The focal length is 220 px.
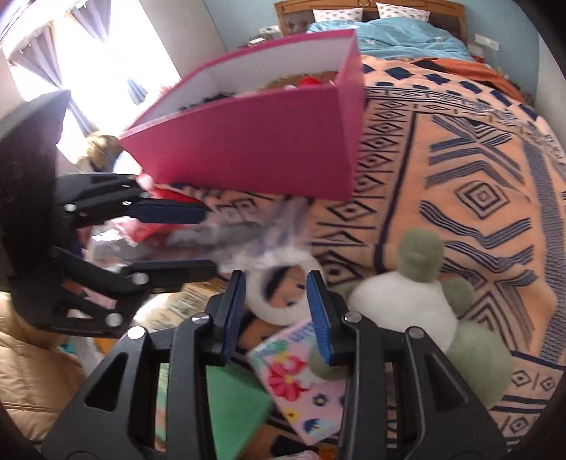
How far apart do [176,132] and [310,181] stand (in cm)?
13.1

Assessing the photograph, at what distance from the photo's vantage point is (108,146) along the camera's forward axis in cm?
147.0

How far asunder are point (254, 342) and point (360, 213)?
0.440 ft

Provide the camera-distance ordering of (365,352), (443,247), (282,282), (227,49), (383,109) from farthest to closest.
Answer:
(227,49) > (383,109) > (282,282) > (443,247) > (365,352)

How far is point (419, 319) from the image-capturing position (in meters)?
0.080

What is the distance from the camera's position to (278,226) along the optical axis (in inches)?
7.27

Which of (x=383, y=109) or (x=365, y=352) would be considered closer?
(x=365, y=352)

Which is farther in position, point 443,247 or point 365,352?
point 443,247

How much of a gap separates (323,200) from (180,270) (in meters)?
0.134

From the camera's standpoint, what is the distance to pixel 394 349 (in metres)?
0.062

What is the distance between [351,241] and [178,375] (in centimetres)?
14.9

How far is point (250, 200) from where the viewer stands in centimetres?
22.3

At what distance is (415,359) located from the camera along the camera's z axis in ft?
0.170

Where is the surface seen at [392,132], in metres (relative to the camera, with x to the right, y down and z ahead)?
(0.137, -0.103, 0.211)

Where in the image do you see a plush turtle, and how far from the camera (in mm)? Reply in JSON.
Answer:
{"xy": [406, 304], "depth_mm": 88}

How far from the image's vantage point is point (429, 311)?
0.262ft

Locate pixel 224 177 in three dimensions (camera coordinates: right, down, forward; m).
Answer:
(-0.053, -0.046, 0.223)

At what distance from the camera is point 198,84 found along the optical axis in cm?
33.5
